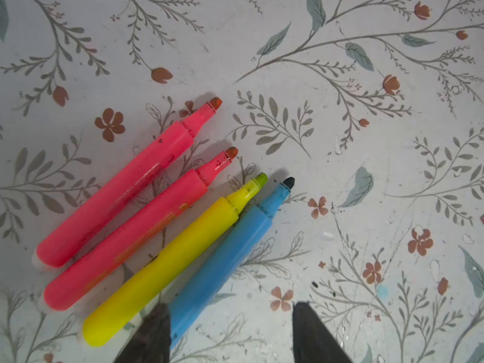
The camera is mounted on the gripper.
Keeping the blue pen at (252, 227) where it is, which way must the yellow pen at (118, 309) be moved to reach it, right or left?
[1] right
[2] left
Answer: 1
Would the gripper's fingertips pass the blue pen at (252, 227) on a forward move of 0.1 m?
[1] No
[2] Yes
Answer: 2
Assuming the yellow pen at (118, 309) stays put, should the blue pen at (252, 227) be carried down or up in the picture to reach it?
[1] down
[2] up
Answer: 1
